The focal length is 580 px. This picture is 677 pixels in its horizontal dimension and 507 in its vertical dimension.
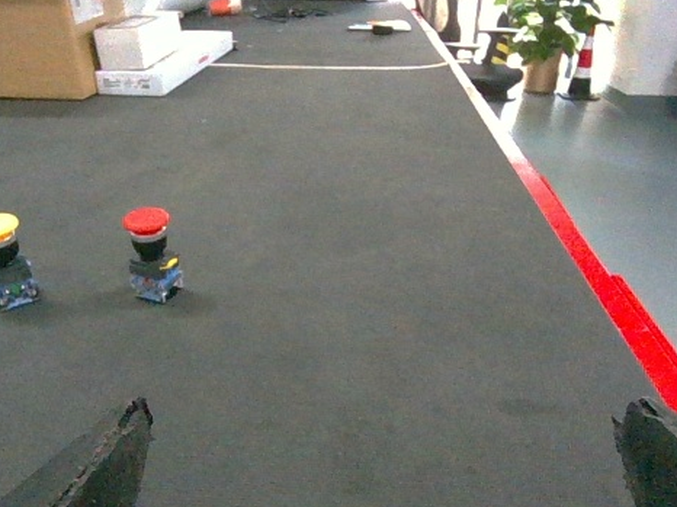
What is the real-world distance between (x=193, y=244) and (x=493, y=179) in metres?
0.425

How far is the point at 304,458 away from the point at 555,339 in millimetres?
244

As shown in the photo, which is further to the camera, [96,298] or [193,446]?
[96,298]

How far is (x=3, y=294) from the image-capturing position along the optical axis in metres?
0.497

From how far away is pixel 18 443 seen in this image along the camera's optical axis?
0.370 meters

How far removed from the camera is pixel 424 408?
0.408 metres

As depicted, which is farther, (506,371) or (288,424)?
(506,371)

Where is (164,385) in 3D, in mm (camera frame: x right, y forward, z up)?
(-128, 422, -98)

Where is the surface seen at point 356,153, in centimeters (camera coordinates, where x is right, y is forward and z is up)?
(2.6, 89.8, 15.2)

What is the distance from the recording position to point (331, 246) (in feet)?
2.067

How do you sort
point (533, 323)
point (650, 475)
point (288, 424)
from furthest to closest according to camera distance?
point (533, 323) → point (288, 424) → point (650, 475)

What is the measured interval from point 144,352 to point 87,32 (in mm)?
909

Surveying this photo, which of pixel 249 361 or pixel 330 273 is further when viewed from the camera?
pixel 330 273

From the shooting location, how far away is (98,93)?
3.890 feet

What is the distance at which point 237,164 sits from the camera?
0.852m

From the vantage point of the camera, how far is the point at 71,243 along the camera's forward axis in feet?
2.036

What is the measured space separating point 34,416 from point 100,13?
40.46 inches

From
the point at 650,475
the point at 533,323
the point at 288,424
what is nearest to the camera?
the point at 650,475

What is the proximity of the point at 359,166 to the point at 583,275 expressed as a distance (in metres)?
0.374

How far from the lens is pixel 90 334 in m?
0.475

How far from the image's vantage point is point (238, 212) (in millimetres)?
705

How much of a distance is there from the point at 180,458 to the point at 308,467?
0.082 metres

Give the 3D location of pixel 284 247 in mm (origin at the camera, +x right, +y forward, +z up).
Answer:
(-59, 623, 5)
